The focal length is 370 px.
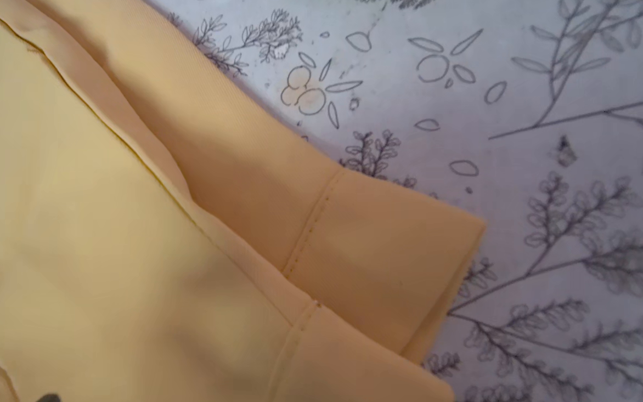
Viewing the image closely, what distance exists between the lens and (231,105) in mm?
135

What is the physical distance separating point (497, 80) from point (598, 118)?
0.080 ft

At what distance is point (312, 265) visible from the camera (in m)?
0.12

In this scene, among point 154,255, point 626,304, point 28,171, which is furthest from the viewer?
point 28,171

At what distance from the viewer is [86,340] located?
130 mm

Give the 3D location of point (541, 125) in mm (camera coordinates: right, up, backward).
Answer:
(56, 19, -114)

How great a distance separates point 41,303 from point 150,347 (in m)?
0.06

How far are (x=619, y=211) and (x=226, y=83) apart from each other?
11.9 centimetres

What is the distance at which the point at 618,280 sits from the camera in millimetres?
106

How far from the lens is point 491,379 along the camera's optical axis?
0.11 m

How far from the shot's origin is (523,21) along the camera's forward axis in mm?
118

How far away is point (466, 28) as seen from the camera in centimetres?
12.1

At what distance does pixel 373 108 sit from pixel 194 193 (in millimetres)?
68

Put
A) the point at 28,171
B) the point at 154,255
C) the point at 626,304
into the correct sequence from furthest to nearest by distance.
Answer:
the point at 28,171, the point at 154,255, the point at 626,304

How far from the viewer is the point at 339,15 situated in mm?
132

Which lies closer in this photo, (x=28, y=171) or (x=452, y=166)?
(x=452, y=166)

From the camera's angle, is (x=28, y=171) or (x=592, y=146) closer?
(x=592, y=146)

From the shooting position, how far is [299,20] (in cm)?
13.5

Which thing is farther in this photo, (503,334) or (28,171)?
(28,171)

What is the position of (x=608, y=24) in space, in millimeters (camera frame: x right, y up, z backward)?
(71, 42, -113)

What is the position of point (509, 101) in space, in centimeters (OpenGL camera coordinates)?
(5.0, 2.6, -11.6)

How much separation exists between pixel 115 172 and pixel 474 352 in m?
0.13

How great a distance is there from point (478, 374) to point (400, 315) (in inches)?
0.91
